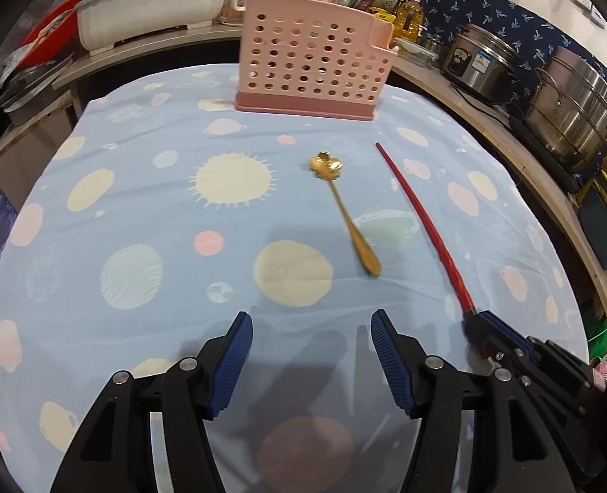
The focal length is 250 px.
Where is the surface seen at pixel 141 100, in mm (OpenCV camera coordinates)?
(-231, -207, 252)

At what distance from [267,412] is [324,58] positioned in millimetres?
317

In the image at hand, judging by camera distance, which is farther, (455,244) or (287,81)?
(287,81)

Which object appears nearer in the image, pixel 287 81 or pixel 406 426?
pixel 406 426

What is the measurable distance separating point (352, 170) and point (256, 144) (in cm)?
9.3

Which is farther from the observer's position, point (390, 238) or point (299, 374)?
point (390, 238)

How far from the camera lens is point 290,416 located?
0.10m

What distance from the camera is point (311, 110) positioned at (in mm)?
272

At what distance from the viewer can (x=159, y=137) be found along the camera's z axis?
20.5 cm

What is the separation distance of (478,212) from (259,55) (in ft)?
0.97

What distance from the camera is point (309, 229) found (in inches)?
6.75

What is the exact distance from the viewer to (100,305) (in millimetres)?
111

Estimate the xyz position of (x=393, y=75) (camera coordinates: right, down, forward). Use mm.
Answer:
(229, -446, 505)

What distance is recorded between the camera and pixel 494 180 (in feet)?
0.96

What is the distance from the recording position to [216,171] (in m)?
0.19

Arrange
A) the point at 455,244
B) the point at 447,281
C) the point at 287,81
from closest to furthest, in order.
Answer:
the point at 447,281 < the point at 455,244 < the point at 287,81

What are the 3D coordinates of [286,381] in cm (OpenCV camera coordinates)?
(-0.9, 6.9, 11.3)

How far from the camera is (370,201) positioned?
0.20m

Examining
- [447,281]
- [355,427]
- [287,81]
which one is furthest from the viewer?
[287,81]

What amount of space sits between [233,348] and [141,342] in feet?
0.20

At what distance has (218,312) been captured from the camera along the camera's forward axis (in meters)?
0.13

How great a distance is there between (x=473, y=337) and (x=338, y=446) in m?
0.11

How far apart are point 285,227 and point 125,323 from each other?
0.399ft
